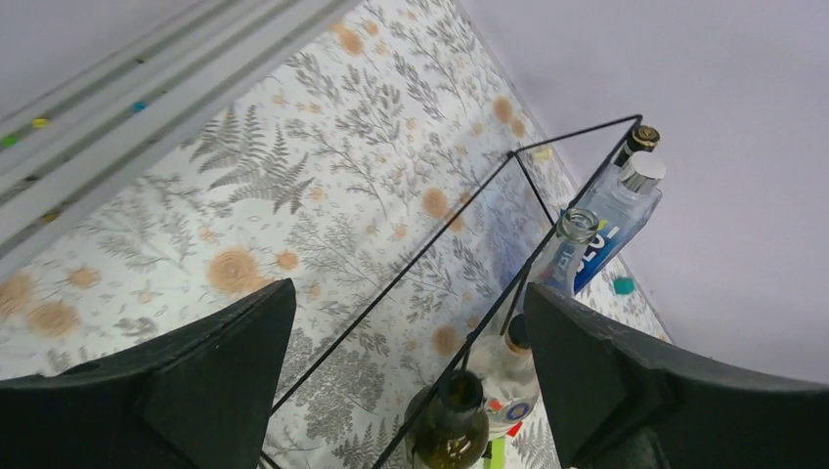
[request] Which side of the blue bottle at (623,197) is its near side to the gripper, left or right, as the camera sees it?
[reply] left
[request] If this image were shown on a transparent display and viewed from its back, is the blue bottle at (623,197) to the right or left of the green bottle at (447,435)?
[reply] left
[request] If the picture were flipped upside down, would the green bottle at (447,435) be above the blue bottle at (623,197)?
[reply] yes
